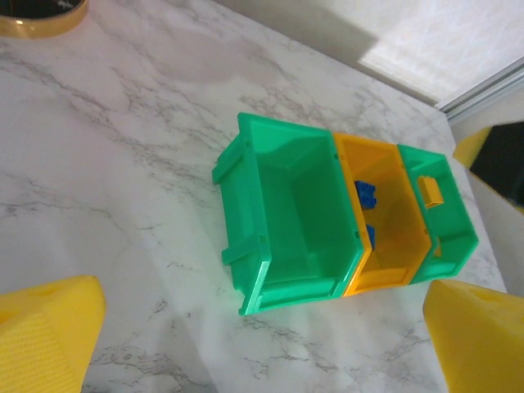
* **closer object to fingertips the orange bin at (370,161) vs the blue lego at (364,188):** The blue lego
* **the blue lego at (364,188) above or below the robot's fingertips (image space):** Above
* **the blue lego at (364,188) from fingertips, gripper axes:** 4.8 inches right, then 4.5 inches down, then 11.0 inches forward
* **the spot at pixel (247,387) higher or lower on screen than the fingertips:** Lower
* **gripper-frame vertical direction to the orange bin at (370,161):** Down
